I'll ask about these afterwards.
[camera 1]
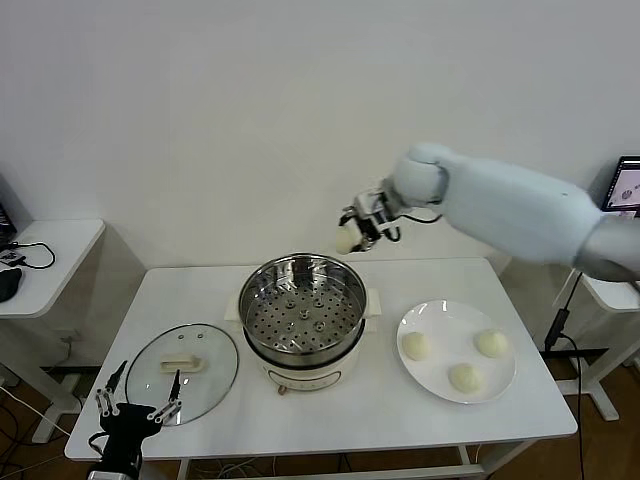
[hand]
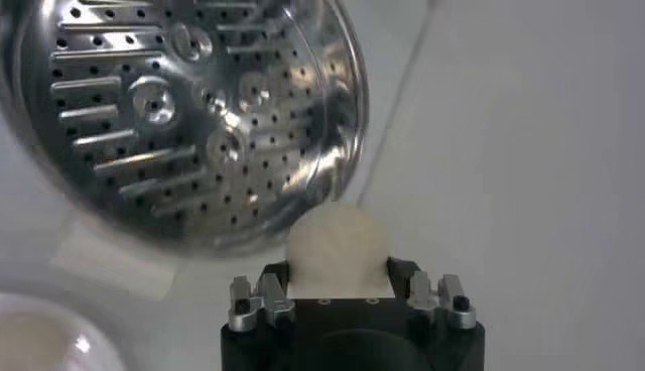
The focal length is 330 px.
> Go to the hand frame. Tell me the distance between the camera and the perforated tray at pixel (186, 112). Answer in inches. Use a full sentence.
The picture puts the perforated tray at pixel (186, 112) at a depth of 12.7 inches.
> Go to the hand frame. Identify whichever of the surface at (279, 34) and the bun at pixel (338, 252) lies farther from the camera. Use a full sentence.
Comparing the surface at (279, 34) with the bun at pixel (338, 252), the object at greater depth is the surface at (279, 34).
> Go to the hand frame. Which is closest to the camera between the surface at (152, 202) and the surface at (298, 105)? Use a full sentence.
Looking at the surface at (152, 202) and the surface at (298, 105), the camera sits closer to the surface at (152, 202).
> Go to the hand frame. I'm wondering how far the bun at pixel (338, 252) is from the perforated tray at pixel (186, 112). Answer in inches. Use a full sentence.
The distance of the perforated tray at pixel (186, 112) from the bun at pixel (338, 252) is about 8.2 inches.
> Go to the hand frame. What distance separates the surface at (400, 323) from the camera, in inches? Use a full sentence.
The surface at (400, 323) sits 5.9 inches from the camera.
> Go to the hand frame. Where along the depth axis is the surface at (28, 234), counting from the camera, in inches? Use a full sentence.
The camera's distance to the surface at (28, 234) comes out to 14.1 inches.
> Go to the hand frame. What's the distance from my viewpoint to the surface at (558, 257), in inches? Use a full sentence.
From where the picture was taken, the surface at (558, 257) is about 15.7 inches away.
